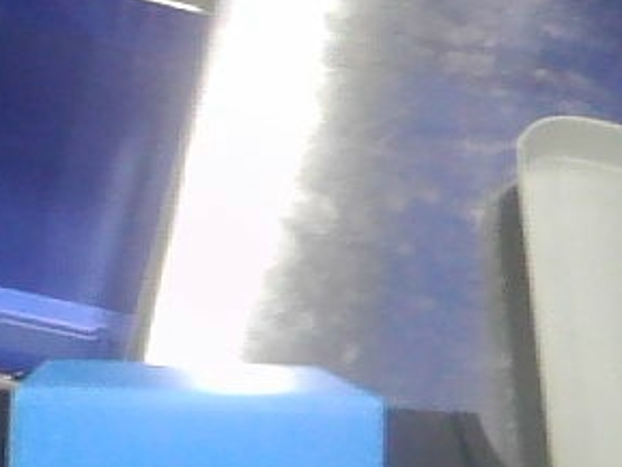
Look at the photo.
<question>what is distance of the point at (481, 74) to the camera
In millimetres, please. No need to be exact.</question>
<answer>503mm from the camera.</answer>
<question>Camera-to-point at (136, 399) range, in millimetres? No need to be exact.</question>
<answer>Approximately 93mm.</answer>
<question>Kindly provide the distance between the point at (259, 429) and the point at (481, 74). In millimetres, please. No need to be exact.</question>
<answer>426mm</answer>
